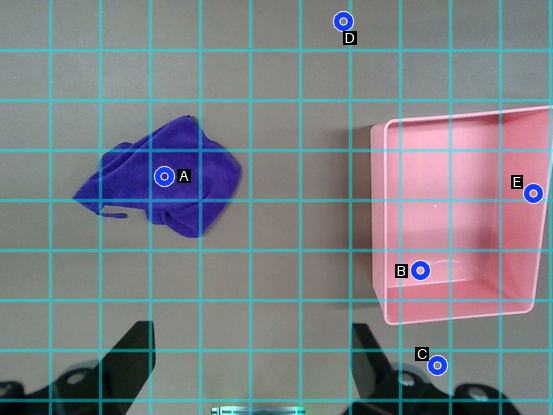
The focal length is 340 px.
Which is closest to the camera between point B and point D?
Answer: point D
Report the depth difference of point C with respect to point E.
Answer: 171 mm
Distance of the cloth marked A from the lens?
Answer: 554 mm
